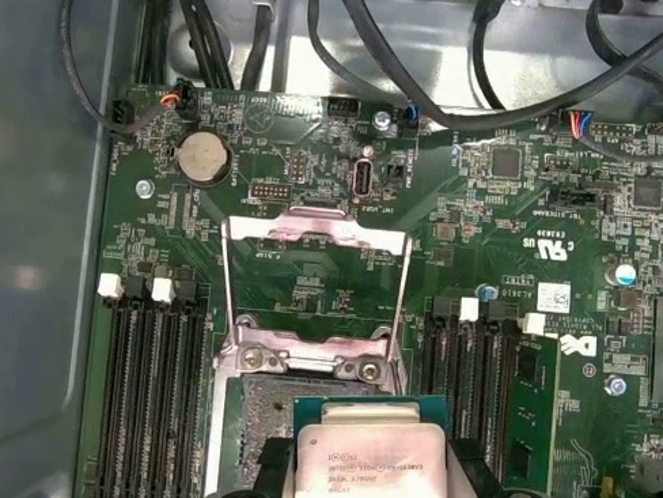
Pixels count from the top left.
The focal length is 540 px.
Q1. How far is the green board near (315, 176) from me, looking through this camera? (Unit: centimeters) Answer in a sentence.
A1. Measured from the camera, the green board near (315, 176) is 22.0 cm away.

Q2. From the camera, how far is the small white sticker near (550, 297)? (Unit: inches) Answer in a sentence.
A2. The small white sticker near (550, 297) sits 8.4 in from the camera.

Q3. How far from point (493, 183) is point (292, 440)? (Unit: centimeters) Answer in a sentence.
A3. The segment joining point (292, 440) and point (493, 183) has a length of 13.0 cm.

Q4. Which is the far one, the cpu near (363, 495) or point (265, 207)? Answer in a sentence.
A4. Of the cpu near (363, 495) and point (265, 207), the more distant from the viewpoint is point (265, 207).

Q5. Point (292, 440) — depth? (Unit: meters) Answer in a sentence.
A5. Relative to the camera, point (292, 440) sits at a depth of 0.151 m.

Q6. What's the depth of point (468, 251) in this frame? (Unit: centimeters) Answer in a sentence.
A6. From the lens, point (468, 251) is about 21.6 cm away.

